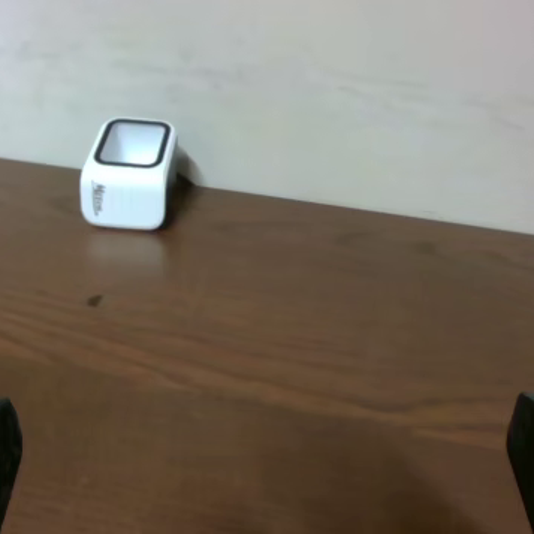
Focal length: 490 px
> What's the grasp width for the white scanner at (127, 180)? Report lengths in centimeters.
9.1 centimeters
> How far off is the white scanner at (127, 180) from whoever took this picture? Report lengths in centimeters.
48.3 centimeters
